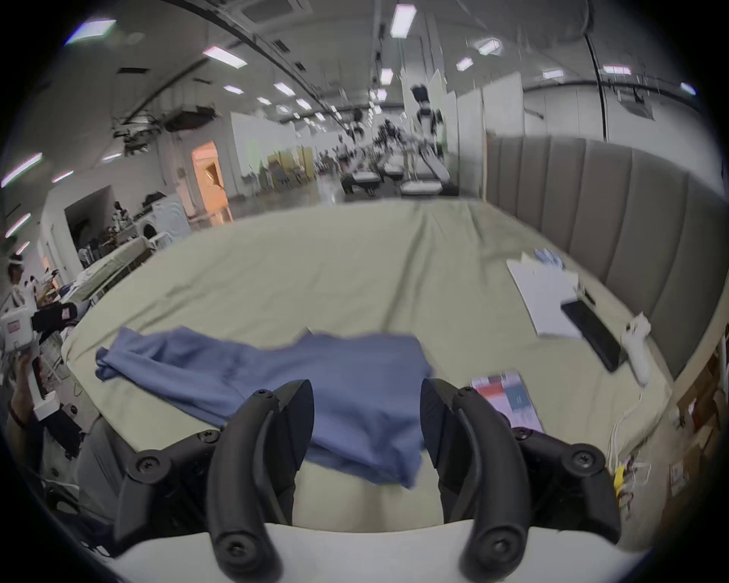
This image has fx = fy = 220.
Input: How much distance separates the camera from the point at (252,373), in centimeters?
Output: approx. 24.3 cm
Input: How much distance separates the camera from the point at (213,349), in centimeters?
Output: approx. 27.7 cm
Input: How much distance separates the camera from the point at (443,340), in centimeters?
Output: approx. 28.0 cm
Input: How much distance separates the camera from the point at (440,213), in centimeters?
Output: approx. 76.7 cm
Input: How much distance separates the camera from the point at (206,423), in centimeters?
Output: approx. 19.0 cm
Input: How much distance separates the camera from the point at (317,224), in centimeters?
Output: approx. 75.9 cm
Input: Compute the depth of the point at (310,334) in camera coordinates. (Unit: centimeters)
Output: approx. 30.2 cm
